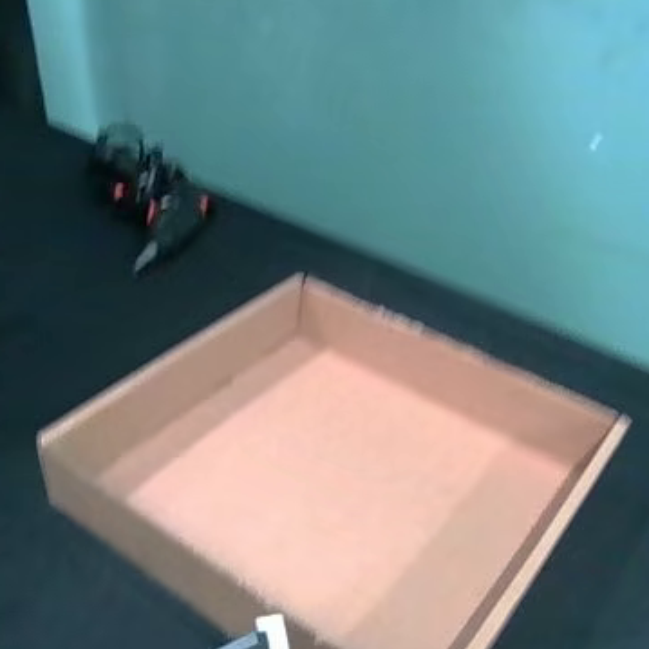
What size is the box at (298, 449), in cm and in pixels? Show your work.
Physical size ≈ 20.1 cm
Endpoints: (158, 360), (524, 592)
Size in pixels = √((524 − 158)² + (592 − 360)²) = 433 px
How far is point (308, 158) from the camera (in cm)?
88.4
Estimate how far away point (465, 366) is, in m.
0.39
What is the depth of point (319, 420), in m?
0.39
